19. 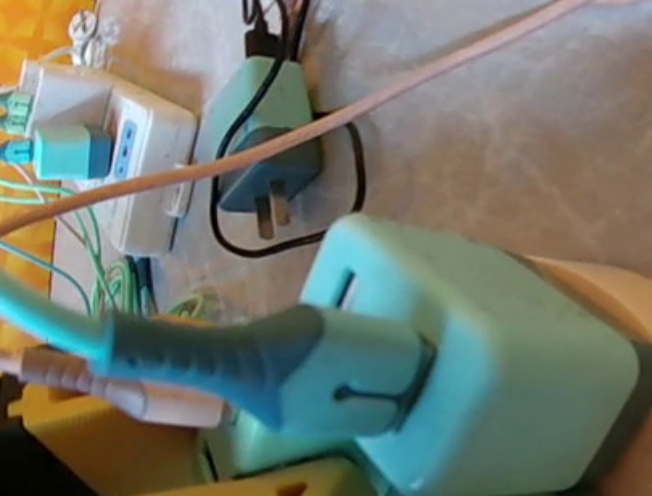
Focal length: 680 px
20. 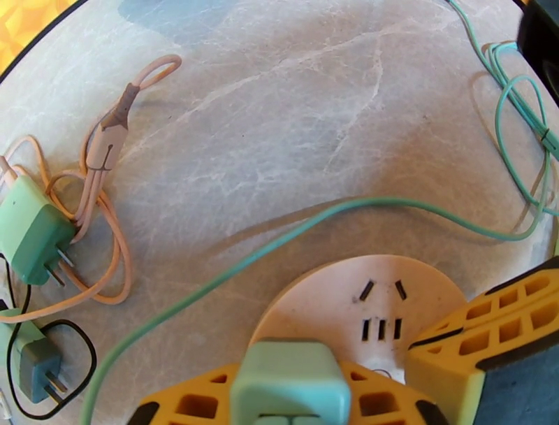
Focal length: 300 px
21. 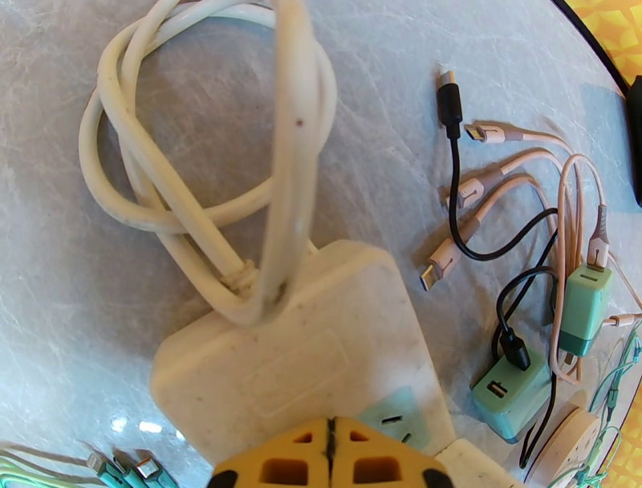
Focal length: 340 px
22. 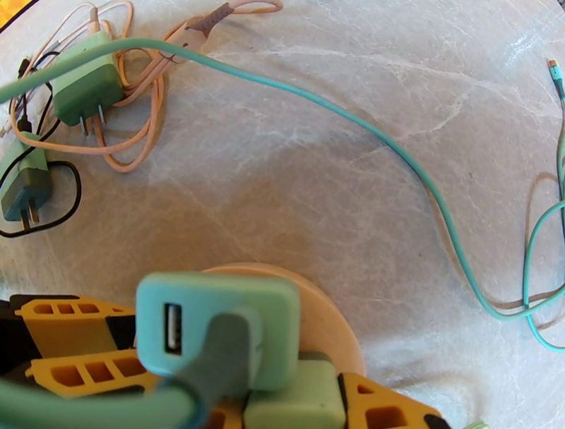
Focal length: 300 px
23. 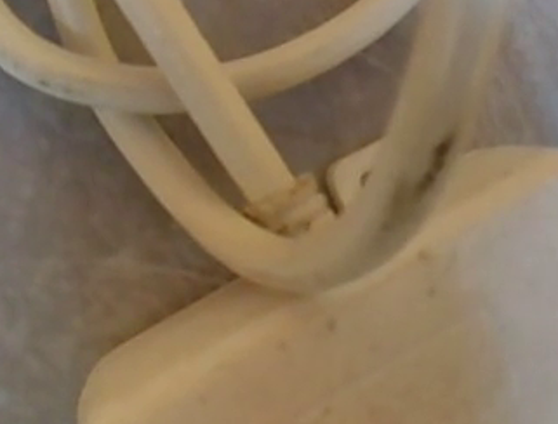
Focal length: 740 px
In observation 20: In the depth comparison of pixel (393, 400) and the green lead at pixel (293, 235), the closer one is pixel (393, 400).
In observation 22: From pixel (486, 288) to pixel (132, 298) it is 19.1 centimetres.
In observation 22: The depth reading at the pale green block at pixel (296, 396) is 6.4 centimetres.
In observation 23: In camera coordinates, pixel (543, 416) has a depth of 9.0 centimetres.
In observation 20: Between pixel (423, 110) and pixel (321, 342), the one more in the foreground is pixel (321, 342).
